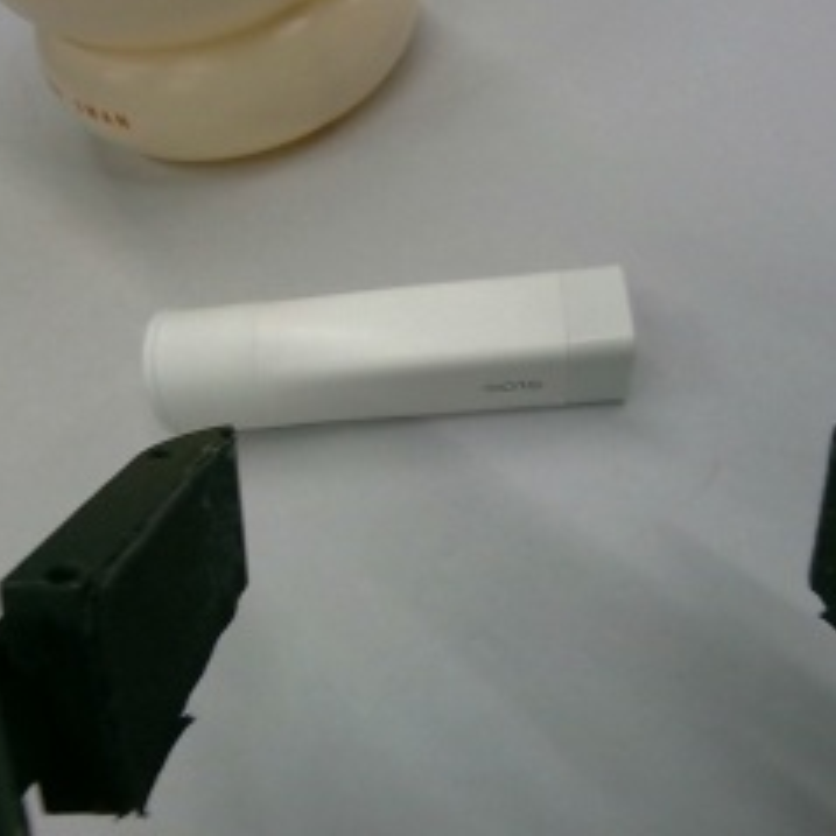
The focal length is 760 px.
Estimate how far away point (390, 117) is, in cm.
19.8
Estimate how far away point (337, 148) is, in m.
0.19
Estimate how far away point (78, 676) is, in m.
0.06
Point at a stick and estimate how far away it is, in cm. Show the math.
Location: (397, 348)
Edges: (145, 373), (633, 332)
Span in the image = √((633 - 145)² + (373 - 332)²) = 490 px
True span ≈ 8.7 cm
Distance = focal length · true span / span in the image = 760 · 8.7 / 490 = 13.5 cm
